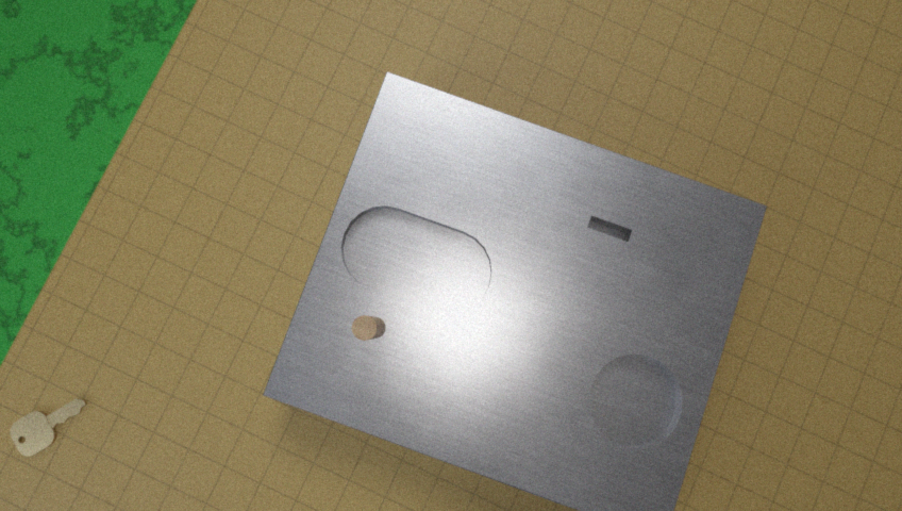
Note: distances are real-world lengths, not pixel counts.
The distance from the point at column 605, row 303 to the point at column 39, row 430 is 317 millimeters.
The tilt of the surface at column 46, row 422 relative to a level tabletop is 5 degrees.
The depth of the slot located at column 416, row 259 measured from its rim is 8 millimeters.
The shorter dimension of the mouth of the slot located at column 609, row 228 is 7 millimeters.
